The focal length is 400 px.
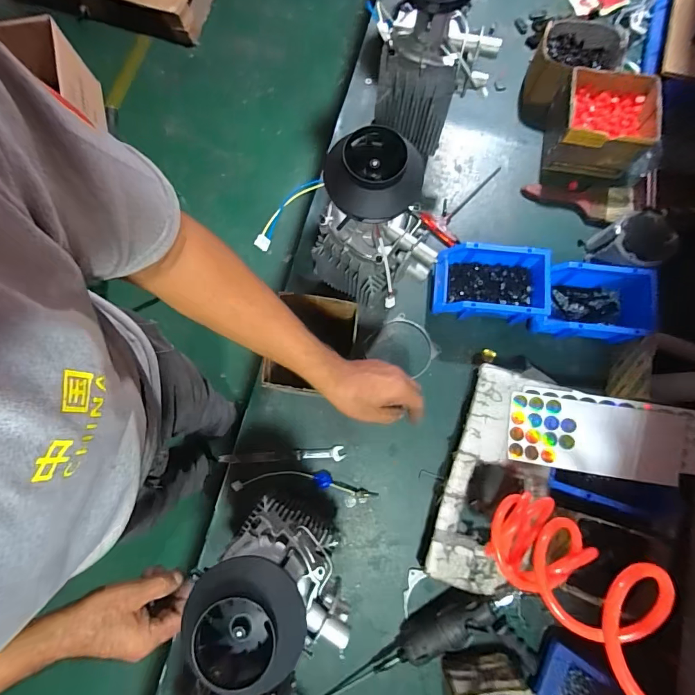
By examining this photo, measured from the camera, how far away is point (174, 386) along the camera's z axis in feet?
2.095

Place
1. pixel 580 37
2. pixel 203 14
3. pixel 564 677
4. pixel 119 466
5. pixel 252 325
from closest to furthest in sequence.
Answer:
pixel 119 466 → pixel 252 325 → pixel 564 677 → pixel 580 37 → pixel 203 14

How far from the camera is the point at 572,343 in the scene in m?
0.719

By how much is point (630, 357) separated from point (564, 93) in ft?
1.617

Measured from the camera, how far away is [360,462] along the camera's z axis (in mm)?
672

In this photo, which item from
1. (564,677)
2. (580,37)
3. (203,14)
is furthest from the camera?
(203,14)

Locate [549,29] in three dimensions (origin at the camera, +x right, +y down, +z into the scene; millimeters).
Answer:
(375, -590, 740)

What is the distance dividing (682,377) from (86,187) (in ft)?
2.680

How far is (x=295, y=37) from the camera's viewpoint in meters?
1.731

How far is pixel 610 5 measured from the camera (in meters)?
0.840

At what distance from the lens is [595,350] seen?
2.348ft

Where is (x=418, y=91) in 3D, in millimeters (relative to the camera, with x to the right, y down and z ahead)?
(108, -390, 606)

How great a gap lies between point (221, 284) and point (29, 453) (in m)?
0.217

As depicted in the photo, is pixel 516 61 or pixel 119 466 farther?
pixel 516 61

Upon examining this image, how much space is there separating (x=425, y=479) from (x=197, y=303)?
46.9 cm

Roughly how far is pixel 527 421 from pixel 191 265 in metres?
0.531

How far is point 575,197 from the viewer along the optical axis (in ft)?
2.468

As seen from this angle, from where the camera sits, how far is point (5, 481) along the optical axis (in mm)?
207

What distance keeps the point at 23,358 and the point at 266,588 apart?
0.896ft

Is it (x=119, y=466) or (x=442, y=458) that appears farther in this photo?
(x=442, y=458)

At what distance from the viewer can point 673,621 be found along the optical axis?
637mm

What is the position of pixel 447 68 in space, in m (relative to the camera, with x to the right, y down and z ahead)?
(0.141, -0.393, 0.562)

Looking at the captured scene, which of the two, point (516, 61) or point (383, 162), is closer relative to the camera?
point (383, 162)
